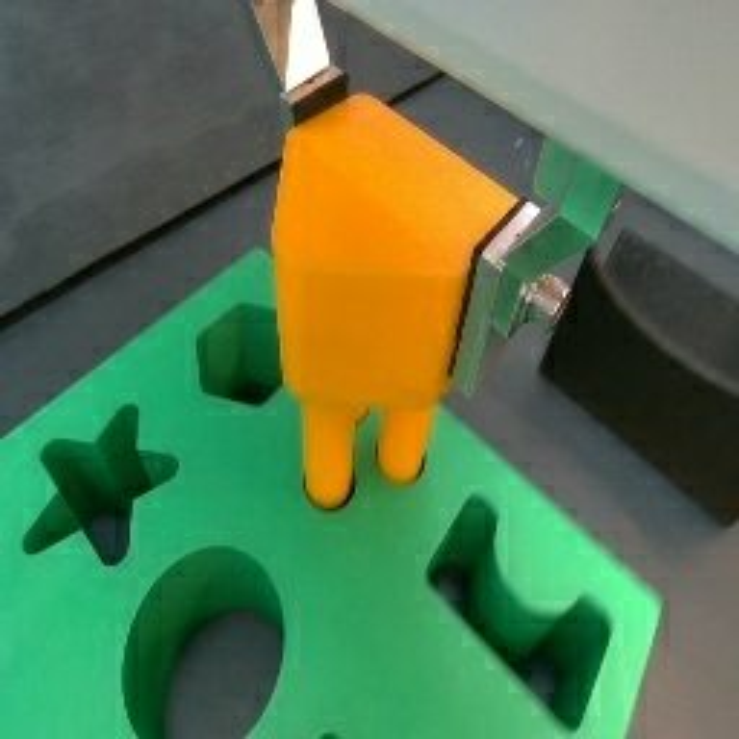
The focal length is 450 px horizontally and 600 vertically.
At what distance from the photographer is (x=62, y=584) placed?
158 millimetres

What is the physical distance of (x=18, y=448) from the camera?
0.603ft

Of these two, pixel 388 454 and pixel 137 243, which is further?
pixel 137 243

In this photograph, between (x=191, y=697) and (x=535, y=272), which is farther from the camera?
(x=191, y=697)

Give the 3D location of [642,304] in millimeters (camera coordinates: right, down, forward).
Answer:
(195, -35, 310)

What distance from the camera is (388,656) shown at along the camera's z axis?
0.501 feet

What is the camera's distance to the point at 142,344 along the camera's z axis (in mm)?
216

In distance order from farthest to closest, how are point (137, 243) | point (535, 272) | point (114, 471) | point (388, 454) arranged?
1. point (137, 243)
2. point (114, 471)
3. point (388, 454)
4. point (535, 272)

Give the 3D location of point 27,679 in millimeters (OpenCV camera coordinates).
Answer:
(-106, 73, 142)

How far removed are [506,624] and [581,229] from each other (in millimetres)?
128

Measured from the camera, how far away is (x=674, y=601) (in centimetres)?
22.1

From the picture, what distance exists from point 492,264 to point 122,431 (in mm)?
171

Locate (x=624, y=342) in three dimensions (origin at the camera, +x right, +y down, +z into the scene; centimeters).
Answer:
(14.3, -1.2, 24.3)

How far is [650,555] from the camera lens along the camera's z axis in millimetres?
233

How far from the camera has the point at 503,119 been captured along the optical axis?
46.6 cm

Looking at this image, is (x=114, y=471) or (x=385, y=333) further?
(x=114, y=471)

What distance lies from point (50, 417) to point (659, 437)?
1.006ft

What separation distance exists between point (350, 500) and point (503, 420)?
12.7 centimetres

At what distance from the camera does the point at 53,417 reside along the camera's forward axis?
0.632ft

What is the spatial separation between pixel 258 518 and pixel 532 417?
0.577ft

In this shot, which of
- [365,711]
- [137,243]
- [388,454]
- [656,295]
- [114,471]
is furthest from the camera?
[137,243]

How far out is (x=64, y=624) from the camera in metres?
0.151

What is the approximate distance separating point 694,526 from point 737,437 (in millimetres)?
44
